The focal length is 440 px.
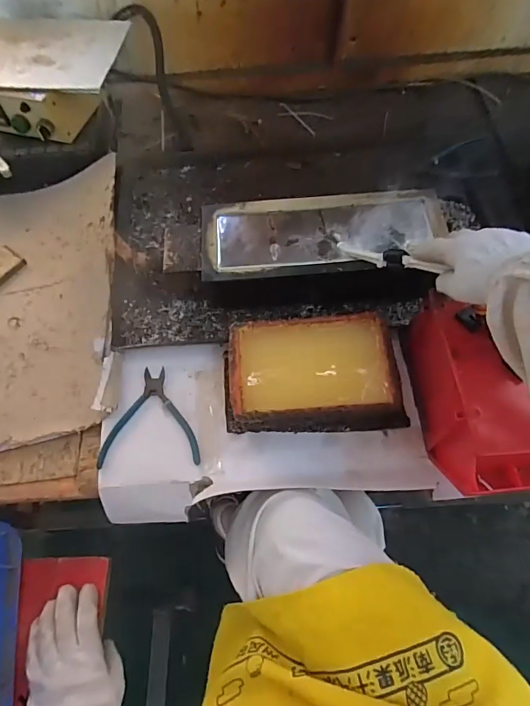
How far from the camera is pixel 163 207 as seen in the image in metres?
0.771

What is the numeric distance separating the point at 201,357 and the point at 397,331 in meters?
0.286

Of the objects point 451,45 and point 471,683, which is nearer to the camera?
point 471,683

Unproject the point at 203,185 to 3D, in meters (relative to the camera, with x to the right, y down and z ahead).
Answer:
(-0.112, -0.304, 0.794)

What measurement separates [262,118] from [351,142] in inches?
7.74

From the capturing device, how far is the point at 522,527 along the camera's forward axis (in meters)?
1.224

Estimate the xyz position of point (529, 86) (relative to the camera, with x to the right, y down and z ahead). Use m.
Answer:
(0.568, -0.574, 0.944)

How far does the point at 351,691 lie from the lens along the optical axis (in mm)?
399

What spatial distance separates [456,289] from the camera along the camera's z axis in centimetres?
41.6

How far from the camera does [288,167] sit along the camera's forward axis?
0.802 meters

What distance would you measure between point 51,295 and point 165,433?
328 mm

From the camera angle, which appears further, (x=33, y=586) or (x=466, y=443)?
(x=33, y=586)

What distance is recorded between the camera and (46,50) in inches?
30.35

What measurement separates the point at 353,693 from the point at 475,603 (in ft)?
3.613

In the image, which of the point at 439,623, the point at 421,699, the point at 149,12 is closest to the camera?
the point at 421,699

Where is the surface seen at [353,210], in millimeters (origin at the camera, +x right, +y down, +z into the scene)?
(127, -206, 634)

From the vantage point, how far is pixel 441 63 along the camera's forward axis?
944 millimetres

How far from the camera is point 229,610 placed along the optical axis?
0.533 metres

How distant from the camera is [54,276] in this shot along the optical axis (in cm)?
72.8

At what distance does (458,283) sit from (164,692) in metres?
0.981

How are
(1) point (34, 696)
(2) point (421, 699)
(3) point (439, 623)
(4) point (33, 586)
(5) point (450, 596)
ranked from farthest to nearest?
(5) point (450, 596)
(4) point (33, 586)
(1) point (34, 696)
(3) point (439, 623)
(2) point (421, 699)

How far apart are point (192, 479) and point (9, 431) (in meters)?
0.277

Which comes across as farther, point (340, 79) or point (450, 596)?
point (450, 596)
